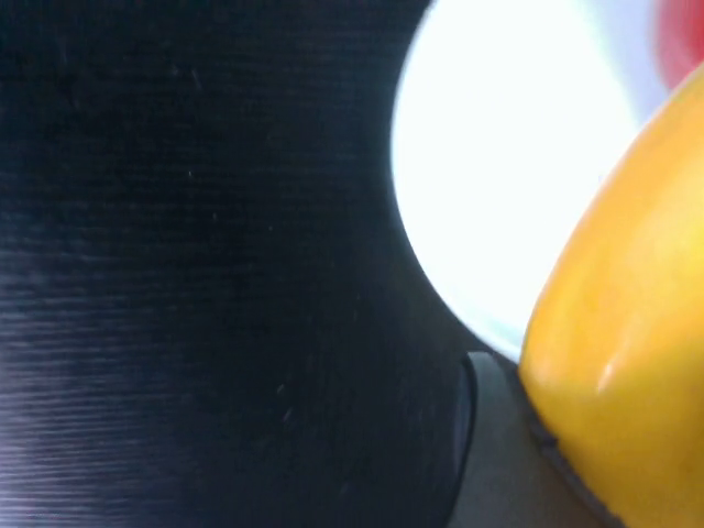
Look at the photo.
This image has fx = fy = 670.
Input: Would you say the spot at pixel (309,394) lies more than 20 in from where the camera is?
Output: No.
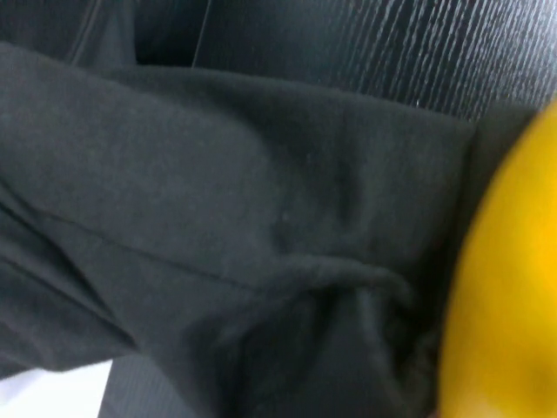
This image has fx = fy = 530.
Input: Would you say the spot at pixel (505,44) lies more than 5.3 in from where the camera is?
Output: Yes.
